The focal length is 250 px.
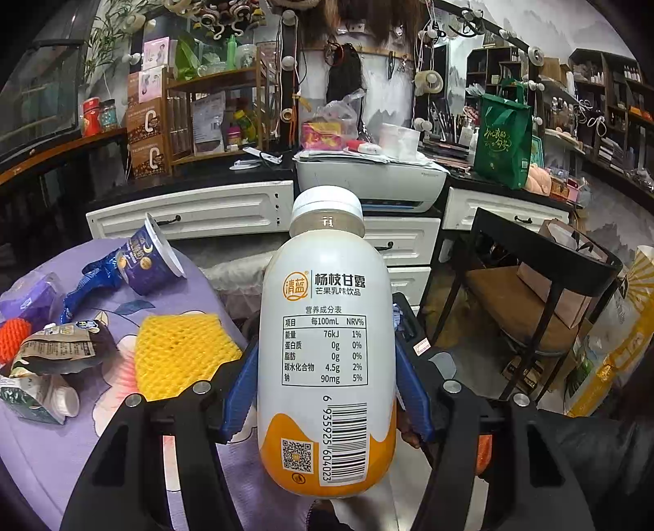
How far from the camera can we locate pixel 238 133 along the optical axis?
0.763 m

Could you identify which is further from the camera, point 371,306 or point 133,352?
point 133,352

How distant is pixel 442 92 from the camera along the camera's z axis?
2.497 feet

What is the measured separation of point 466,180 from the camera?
2.174ft

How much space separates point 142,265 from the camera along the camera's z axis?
0.688 feet

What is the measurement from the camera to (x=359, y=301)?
9.4cm

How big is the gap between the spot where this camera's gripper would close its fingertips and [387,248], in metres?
0.641

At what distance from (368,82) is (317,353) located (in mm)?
1093

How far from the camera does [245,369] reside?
0.088 metres

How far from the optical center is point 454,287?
802 mm

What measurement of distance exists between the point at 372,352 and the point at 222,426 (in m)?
0.058

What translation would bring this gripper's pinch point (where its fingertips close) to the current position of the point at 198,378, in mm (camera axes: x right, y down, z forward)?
(-89, 37, 16)

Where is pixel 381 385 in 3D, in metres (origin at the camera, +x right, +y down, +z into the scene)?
(0.020, 0.041, 0.084)

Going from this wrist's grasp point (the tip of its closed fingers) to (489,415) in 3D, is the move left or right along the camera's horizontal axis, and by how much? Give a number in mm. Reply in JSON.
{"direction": "right", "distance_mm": 54}

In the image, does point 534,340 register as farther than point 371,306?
Yes

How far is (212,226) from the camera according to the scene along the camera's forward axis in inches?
26.15

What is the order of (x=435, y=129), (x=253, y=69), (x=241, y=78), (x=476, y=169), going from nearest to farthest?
(x=253, y=69) < (x=241, y=78) < (x=476, y=169) < (x=435, y=129)

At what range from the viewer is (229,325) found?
222 millimetres

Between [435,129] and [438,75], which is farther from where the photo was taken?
[435,129]

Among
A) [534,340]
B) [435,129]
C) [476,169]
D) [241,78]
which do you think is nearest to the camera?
[534,340]

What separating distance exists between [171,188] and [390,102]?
89.6 cm

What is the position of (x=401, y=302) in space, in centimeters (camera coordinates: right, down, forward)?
(8.4, 3.2, 27.7)

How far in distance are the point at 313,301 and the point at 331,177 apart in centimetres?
56.1

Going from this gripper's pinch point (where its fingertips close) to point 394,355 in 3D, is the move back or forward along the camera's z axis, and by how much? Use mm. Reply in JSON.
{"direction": "back", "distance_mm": 34}

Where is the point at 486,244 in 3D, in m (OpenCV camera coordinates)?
(0.874, -0.164, 1.176)

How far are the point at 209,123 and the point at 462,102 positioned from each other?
1.047 metres

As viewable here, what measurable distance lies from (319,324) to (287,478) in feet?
0.206
